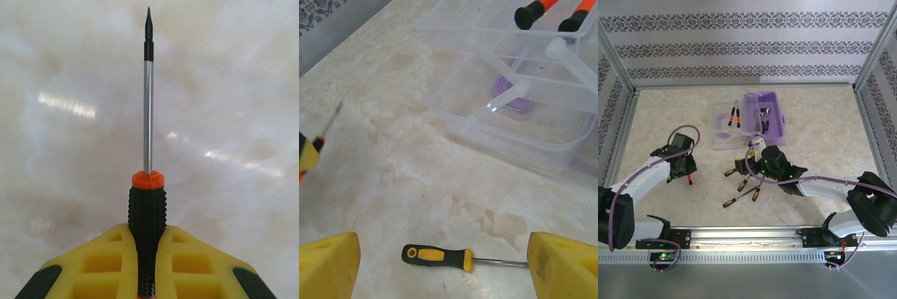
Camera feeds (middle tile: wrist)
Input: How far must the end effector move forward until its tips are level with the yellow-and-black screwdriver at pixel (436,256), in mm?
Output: 74 mm
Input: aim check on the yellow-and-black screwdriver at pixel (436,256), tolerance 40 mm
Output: nope
